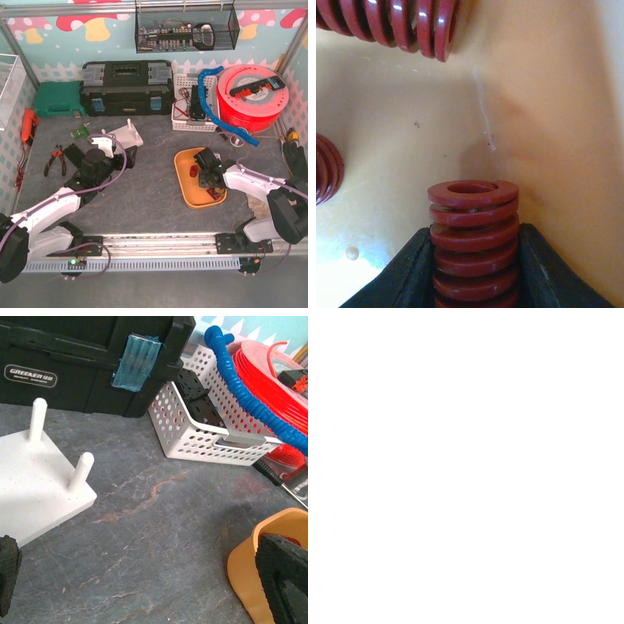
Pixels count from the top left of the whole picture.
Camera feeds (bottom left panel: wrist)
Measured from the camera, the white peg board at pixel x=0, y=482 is 0.25 meters away.
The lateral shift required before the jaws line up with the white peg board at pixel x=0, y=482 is 0.14 meters left.
